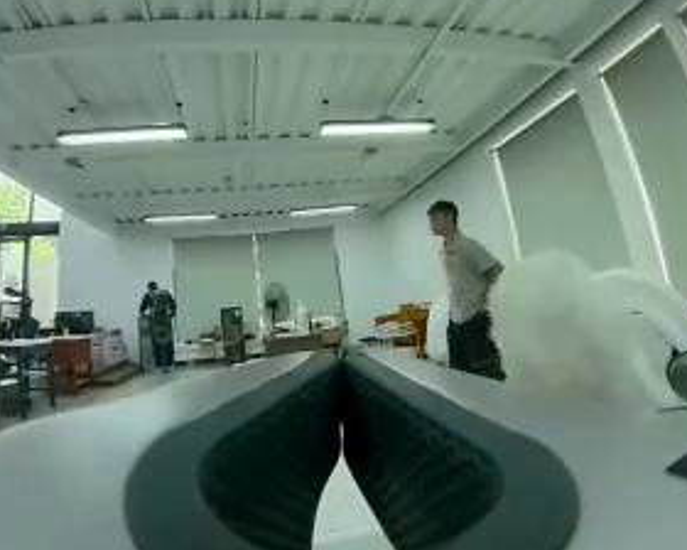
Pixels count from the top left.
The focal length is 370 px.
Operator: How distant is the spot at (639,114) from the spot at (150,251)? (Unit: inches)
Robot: Just about 278.3 inches.
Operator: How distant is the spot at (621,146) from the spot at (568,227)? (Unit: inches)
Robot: Just about 42.1 inches.
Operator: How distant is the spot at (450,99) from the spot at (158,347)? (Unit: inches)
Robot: Just about 237.9 inches.
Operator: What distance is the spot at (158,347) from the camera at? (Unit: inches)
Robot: I'd estimate 246.6 inches.
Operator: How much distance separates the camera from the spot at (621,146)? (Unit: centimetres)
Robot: Somewhere near 267.2 centimetres.
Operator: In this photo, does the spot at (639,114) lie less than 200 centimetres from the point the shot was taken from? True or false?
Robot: false
